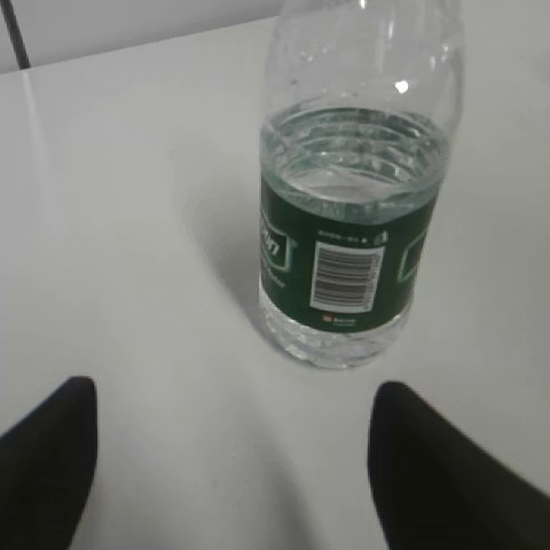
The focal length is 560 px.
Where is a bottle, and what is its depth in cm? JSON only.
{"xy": [367, 73], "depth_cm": 40.8}
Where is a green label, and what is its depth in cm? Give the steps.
Location: (340, 277)
Opposite edges: (263, 251), (416, 270)
Apparent size = √((416 − 263)² + (270 − 251)²) = 154 px
Real size ≈ 5.2 cm
Distance = focal length × real size / apparent size = 560 × 5.2 / 154 = 18.9 cm
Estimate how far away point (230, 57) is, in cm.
43.8
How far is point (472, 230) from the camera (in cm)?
27.5
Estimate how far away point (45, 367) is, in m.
0.226
